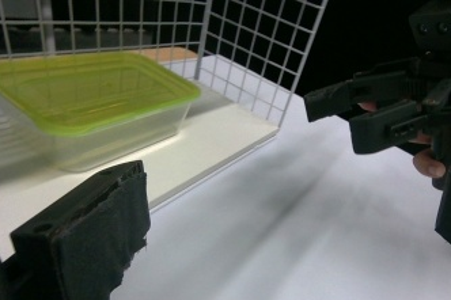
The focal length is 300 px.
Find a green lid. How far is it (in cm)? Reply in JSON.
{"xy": [82, 92], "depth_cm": 28.0}
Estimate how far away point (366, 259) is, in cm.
27.2
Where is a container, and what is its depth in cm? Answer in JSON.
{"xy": [102, 90], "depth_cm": 29.3}
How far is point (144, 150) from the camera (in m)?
0.281
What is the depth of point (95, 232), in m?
0.064
